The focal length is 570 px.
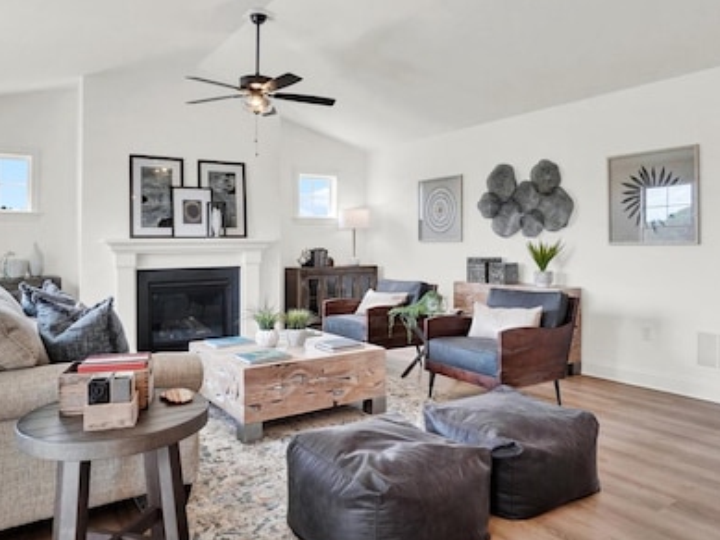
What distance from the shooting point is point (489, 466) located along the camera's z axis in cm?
233

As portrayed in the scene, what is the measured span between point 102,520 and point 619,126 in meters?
4.53

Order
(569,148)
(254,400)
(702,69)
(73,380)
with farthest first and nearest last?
(569,148) > (702,69) > (254,400) > (73,380)

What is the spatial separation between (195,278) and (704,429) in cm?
462

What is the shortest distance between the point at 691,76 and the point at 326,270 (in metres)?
4.28

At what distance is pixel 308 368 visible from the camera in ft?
11.6

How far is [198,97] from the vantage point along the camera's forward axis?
5.98 m

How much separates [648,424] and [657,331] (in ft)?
3.60

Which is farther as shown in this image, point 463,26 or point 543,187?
point 543,187

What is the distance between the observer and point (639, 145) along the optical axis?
4565 millimetres

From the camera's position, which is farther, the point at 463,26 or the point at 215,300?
the point at 215,300

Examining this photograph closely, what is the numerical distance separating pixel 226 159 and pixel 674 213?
171 inches

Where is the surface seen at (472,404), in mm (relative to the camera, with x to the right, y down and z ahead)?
(566, 664, 2878)

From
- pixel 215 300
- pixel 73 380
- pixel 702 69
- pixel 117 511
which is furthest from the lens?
pixel 215 300

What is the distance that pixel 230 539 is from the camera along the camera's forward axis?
2325 mm

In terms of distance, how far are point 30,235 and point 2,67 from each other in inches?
68.8

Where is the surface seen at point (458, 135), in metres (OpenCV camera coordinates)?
(1.10, -1.51, 6.29)

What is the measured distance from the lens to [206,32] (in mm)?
4422

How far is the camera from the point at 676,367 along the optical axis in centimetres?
438

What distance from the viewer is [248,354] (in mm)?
3644

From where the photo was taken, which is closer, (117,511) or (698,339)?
(117,511)

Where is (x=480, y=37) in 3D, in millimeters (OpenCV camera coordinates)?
(916, -1766, 4232)

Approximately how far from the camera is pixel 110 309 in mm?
2584
